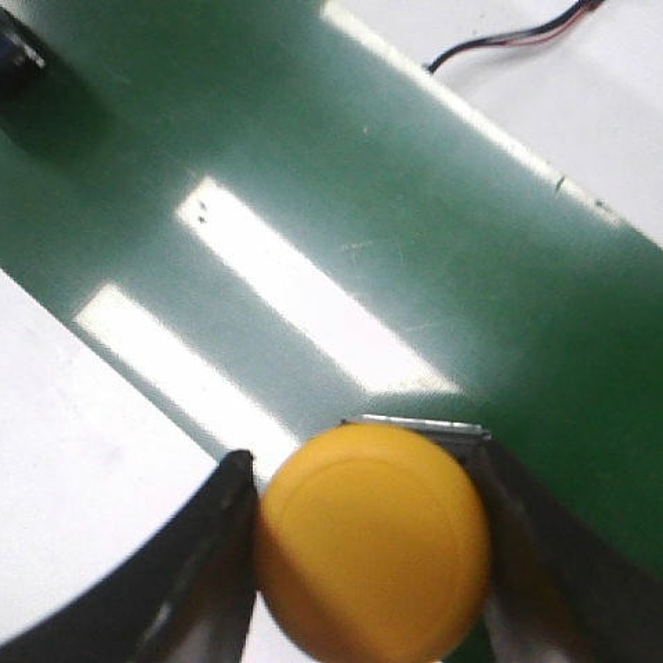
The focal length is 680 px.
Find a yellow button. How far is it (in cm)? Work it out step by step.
Pixel: (373, 528)
Edge pixels: (256, 543), (488, 543)
Apparent span = 488 - 256 = 232 px
True span ≈ 3.4 cm
Depth = focal length * true span / apparent span = 680 * 3.4 / 232 = 10.0 cm
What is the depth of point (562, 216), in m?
0.225
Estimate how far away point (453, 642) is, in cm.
9.5
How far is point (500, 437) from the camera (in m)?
0.220
